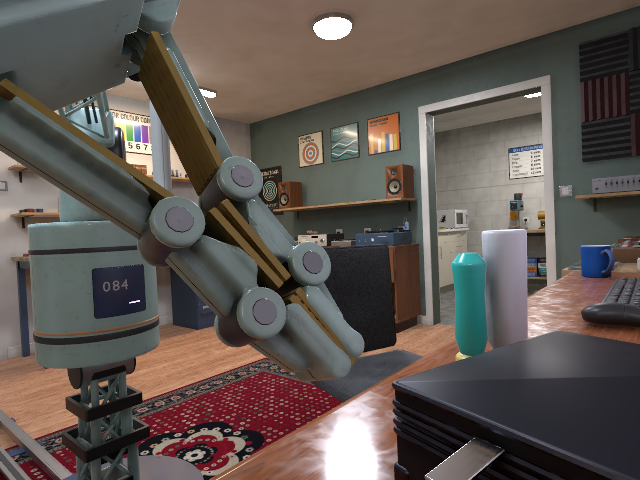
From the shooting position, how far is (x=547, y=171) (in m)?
3.333

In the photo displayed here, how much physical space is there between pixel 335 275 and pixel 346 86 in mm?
3222

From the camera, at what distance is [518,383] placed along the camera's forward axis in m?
0.275

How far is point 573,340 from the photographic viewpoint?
0.367m

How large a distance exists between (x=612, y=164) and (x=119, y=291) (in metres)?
3.421

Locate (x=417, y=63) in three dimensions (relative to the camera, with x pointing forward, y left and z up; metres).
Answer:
(3.793, -0.888, 1.608)

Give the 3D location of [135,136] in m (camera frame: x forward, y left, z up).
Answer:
(4.404, 1.952, 1.095)

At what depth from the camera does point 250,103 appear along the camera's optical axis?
15.573 ft

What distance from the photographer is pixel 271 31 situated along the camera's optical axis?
306.9cm

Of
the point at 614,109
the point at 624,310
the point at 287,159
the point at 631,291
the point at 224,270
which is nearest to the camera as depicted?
the point at 224,270

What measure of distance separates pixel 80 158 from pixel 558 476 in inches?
9.82

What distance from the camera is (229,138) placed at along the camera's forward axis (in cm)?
536.5

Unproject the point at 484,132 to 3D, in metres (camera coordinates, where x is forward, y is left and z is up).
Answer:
(6.172, -2.439, 1.594)

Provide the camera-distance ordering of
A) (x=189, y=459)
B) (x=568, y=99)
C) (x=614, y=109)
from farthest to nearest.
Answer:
(x=568, y=99) > (x=614, y=109) > (x=189, y=459)

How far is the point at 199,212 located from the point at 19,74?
0.287 feet

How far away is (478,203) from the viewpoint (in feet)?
20.590

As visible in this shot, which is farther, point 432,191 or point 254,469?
point 432,191

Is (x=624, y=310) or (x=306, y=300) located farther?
(x=624, y=310)

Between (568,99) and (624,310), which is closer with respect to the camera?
(624,310)

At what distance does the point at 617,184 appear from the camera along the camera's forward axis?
113.25 inches

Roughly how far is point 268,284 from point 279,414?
7.297 ft

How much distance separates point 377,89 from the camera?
14.181 feet

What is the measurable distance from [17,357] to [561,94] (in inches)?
195.47
